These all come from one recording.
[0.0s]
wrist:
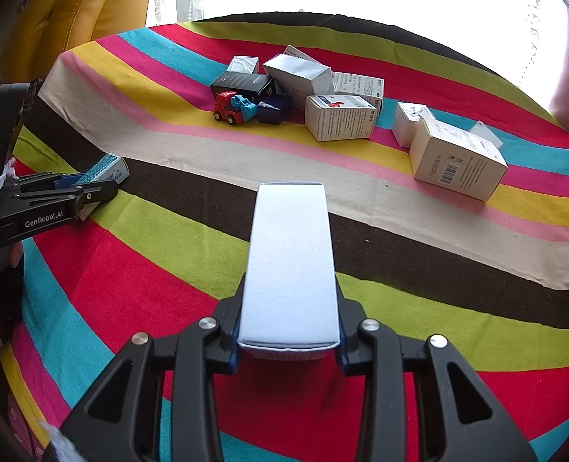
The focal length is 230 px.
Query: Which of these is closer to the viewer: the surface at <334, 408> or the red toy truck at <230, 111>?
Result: The surface at <334, 408>.
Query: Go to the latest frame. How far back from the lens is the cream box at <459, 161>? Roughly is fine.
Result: About 14cm.
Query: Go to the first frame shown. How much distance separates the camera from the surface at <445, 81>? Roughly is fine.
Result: About 21cm.
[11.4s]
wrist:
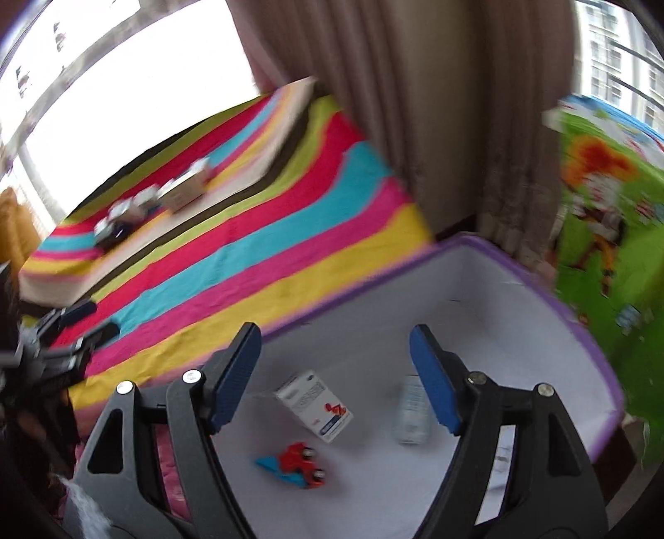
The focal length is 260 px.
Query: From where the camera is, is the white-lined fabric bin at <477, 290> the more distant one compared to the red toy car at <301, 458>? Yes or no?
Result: Yes.
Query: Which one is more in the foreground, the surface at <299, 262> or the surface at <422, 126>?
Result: The surface at <299, 262>.
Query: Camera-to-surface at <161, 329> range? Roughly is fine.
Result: About 21cm.
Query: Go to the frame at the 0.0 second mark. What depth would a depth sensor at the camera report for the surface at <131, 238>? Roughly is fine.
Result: About 14cm.
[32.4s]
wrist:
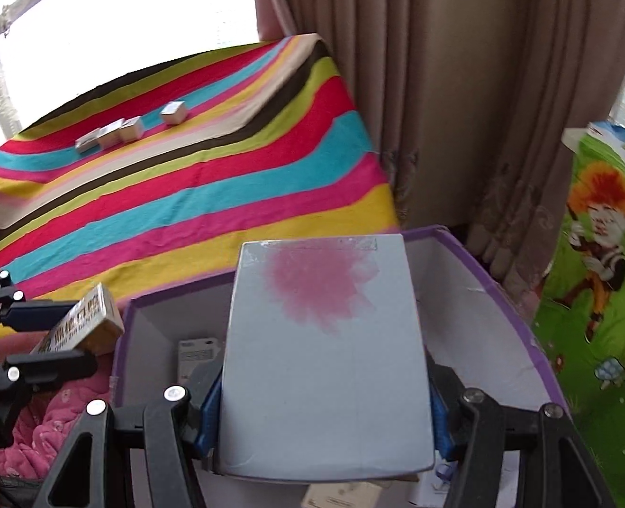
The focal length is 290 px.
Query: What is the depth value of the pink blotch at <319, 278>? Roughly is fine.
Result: About 12cm.
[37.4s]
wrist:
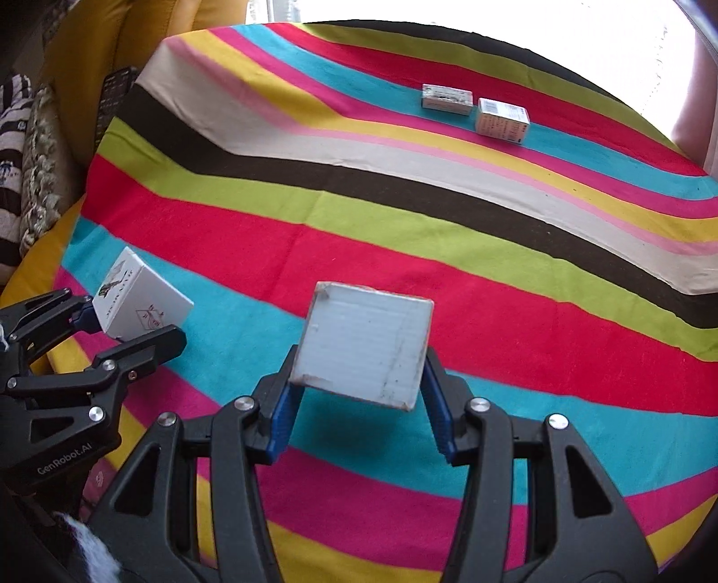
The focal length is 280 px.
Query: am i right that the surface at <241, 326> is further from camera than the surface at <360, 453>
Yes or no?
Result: Yes.
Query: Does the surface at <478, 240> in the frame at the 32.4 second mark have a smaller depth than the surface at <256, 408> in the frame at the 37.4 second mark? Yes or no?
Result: No.
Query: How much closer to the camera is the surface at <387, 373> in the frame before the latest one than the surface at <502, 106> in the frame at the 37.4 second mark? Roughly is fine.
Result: 14cm.
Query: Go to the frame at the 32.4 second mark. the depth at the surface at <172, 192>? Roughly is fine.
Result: About 30cm.
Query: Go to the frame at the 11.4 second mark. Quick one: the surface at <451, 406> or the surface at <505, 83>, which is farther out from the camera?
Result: The surface at <505, 83>.
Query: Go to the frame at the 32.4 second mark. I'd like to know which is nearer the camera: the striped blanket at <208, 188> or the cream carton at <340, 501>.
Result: The cream carton.
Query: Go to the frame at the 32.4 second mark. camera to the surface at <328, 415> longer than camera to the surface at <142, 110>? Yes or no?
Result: No.
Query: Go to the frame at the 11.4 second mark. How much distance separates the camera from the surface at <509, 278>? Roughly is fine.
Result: About 18cm.
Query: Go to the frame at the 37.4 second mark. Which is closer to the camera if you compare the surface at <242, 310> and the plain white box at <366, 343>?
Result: The plain white box at <366, 343>.
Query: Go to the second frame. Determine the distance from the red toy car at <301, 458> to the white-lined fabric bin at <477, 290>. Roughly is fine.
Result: About 22cm.
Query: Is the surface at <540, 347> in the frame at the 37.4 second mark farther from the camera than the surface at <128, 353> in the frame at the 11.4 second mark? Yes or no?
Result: No.
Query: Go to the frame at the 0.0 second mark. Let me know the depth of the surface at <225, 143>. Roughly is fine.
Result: About 21cm.
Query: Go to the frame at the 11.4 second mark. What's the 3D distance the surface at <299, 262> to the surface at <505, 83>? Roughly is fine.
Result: About 67cm.
